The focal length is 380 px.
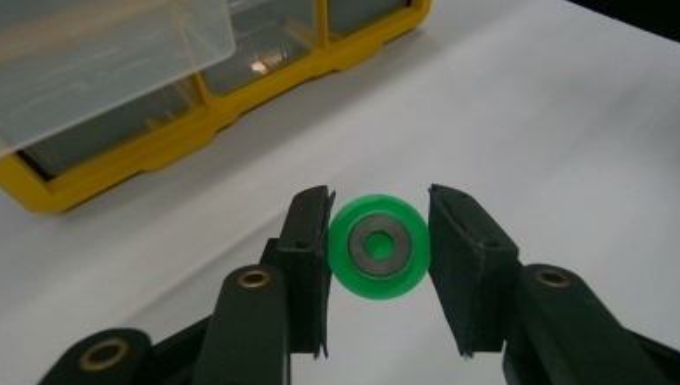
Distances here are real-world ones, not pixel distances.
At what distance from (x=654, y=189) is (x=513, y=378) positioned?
0.29 metres

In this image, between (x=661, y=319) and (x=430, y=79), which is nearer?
(x=661, y=319)

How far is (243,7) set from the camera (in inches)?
10.14

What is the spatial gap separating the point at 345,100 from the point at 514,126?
0.15 m

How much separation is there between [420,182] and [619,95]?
221mm

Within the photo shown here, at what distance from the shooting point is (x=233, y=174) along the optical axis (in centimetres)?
28.8

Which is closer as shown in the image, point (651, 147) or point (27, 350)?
point (27, 350)

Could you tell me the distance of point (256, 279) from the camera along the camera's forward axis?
7.2cm

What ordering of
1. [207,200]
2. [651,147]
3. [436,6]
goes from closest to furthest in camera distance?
[207,200] → [651,147] → [436,6]

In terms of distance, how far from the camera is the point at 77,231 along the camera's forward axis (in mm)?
257

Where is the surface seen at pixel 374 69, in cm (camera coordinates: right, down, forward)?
(3.4, -11.9, 36.8)

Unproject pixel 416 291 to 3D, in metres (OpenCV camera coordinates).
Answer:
(0.047, 0.061, 0.233)

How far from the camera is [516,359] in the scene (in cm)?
7.0

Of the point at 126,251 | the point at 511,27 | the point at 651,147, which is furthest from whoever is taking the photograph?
the point at 511,27

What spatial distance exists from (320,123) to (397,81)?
91 millimetres

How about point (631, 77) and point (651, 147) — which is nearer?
point (651, 147)

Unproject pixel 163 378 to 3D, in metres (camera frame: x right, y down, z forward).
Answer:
(-0.030, 0.031, 0.063)

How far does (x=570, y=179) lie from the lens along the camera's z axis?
286 millimetres

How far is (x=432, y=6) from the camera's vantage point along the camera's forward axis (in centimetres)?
44.1

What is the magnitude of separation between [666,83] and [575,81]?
8.6 cm

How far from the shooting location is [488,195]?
277mm

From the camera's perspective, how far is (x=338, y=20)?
0.34 m

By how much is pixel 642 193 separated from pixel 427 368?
8.39 inches
